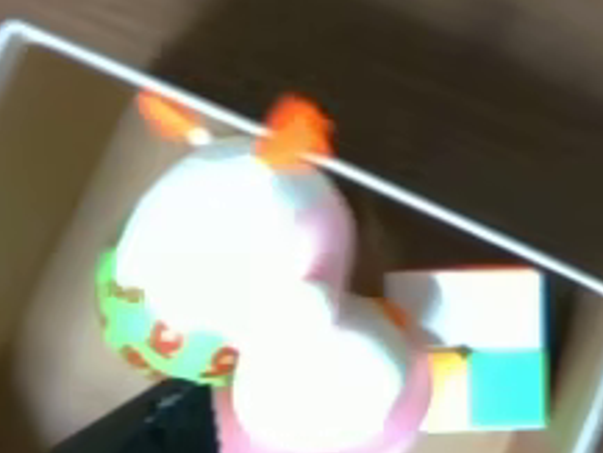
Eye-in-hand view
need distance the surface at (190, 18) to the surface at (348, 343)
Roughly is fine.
~0.16 m

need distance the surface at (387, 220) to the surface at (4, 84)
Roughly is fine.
~0.14 m

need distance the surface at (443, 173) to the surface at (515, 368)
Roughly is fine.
~0.09 m

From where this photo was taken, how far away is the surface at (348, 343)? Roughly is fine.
Estimated at 0.26 m.

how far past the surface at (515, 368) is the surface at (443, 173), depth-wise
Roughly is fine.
Roughly 0.06 m farther from the camera.

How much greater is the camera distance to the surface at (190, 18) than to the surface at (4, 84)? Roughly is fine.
By about 0.09 m.

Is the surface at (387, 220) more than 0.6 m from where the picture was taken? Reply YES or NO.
NO.

